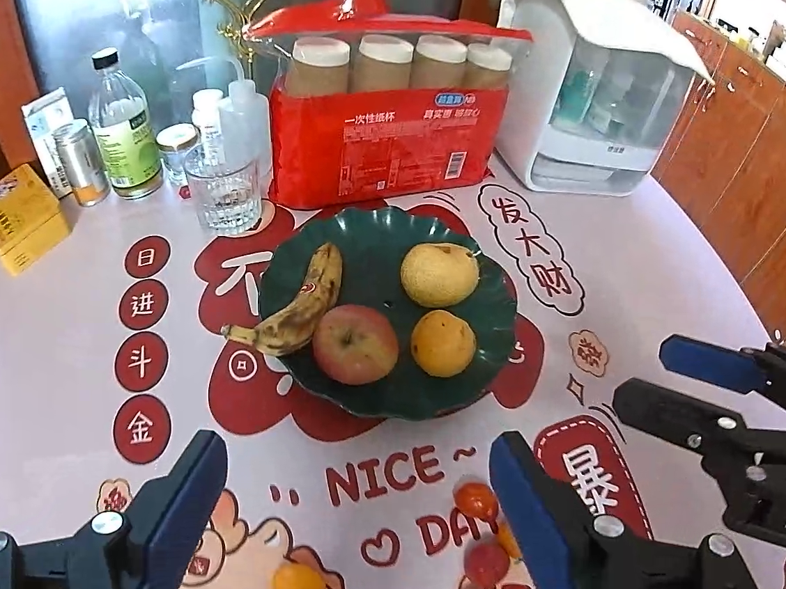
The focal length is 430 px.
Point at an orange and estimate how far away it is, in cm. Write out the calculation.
Pixel: (443, 343)
Endpoints: (412, 330), (471, 360)
Apparent size = sqrt((471 - 412)**2 + (360 - 330)**2) = 66 px
True size ~ 5.4 cm
Distance = focal length * true size / apparent size = 430 * 5.4 / 66 = 35.2 cm
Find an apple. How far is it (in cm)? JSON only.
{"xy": [356, 343], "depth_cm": 31.9}
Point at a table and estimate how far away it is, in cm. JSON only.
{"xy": [28, 385], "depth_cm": 33.2}
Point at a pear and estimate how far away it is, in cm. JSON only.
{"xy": [440, 273], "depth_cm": 36.6}
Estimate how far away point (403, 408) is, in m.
0.332
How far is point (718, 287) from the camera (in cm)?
48.3
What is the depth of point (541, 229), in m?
0.500
